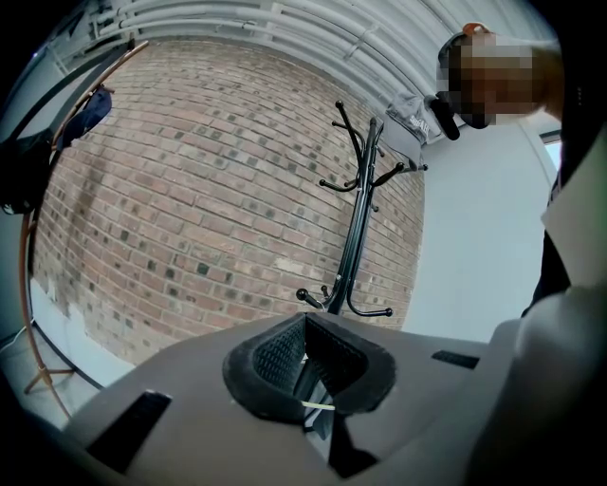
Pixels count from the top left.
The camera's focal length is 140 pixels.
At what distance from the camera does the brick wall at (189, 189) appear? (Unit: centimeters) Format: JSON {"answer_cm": 44.8}
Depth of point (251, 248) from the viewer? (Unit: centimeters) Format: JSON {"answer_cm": 53.9}
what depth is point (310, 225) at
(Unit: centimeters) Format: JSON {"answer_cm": 63.3}
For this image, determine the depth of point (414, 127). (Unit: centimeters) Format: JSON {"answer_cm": 24.2}
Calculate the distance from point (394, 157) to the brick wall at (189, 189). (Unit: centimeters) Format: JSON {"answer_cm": 131.1}
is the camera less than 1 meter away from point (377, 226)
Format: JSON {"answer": true}
